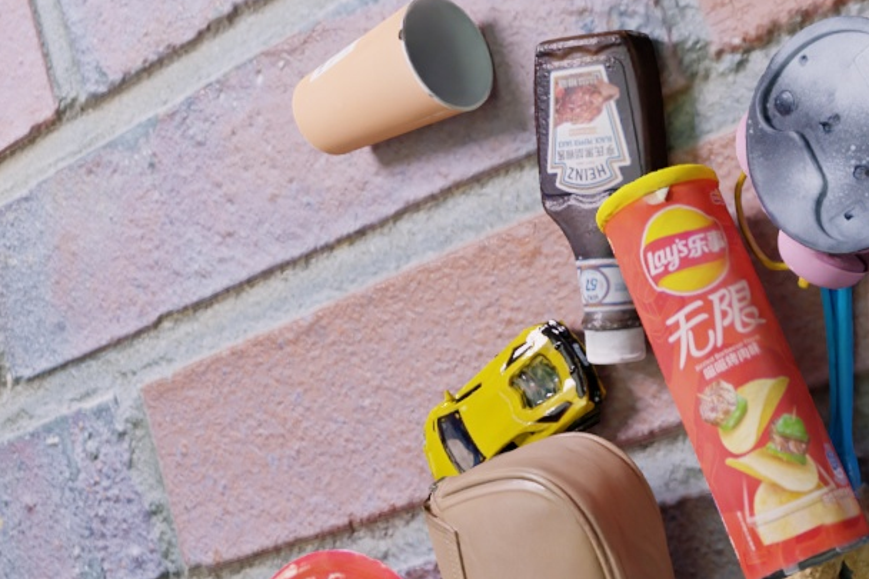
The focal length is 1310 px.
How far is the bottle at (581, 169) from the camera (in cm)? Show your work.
Opposite edges: (594, 32), (617, 364)
Physical size ≈ 19.9 cm
Apparent size = √((617 - 594)² + (364 - 32)²) = 333 px
Depth = focal length × physical size / apparent size = 1310 × 19.9 / 333 = 78.3 cm
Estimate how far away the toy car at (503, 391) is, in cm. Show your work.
Opposite edges: (423, 445), (598, 378)
Physical size ≈ 11.8 cm
Apparent size = √((598 - 423)² + (445 - 378)²) = 187 px
Depth = focal length × physical size / apparent size = 1310 × 11.8 / 187 = 82.7 cm
